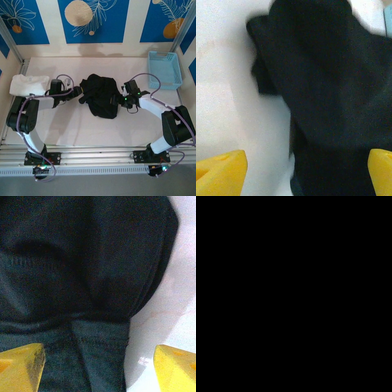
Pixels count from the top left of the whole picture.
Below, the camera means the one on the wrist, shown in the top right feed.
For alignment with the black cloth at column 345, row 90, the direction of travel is right.
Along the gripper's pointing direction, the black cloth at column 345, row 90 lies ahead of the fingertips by 4 cm.
